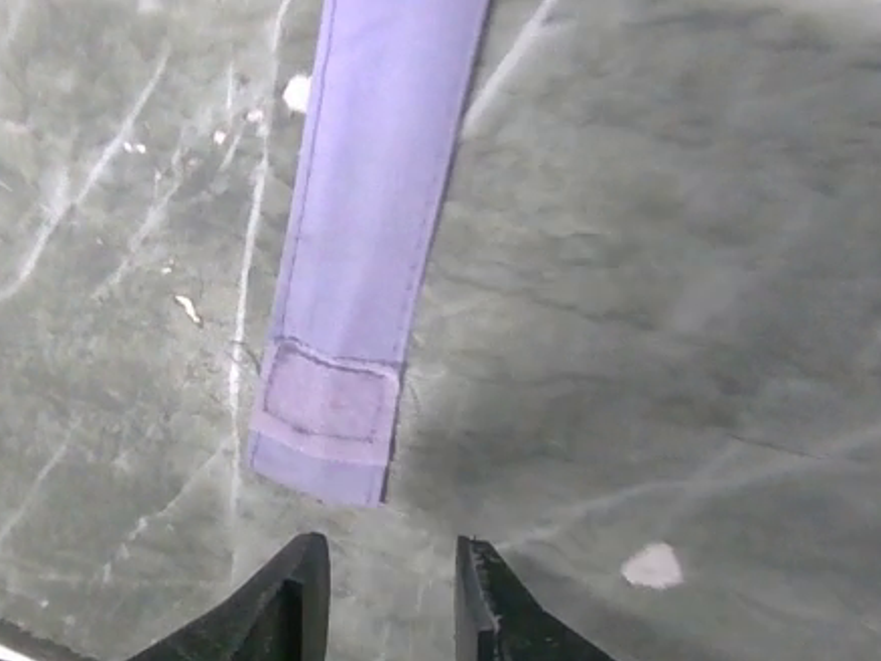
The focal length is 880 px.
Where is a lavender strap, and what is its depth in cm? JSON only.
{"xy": [359, 218], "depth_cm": 15.8}
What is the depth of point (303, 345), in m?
0.17
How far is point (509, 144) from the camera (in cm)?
14.8
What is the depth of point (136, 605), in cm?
19.7
